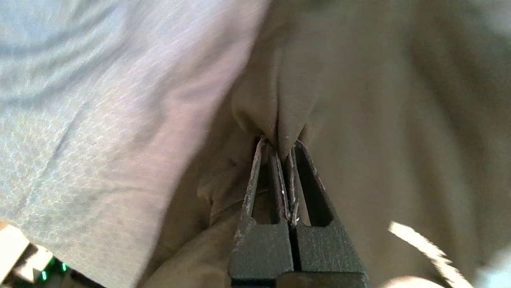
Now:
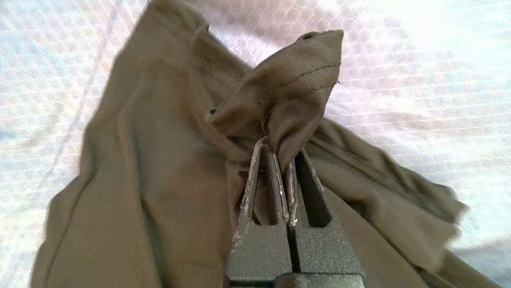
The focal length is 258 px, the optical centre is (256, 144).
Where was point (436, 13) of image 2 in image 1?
out of view
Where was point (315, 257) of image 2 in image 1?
on the gripper
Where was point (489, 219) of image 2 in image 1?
out of view
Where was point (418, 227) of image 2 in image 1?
out of view
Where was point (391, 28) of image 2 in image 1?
out of view
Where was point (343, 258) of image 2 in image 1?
on the gripper
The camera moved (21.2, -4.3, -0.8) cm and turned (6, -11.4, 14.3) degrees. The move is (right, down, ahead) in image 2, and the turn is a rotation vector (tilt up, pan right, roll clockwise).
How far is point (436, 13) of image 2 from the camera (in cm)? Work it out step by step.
Same point in image 1: out of view, so can't triangulate
Estimated depth ≈ 18.6 cm
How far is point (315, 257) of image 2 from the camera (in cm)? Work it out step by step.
Same point in image 1: it moves with the camera, so can't triangulate
Estimated depth ≈ 7.1 cm
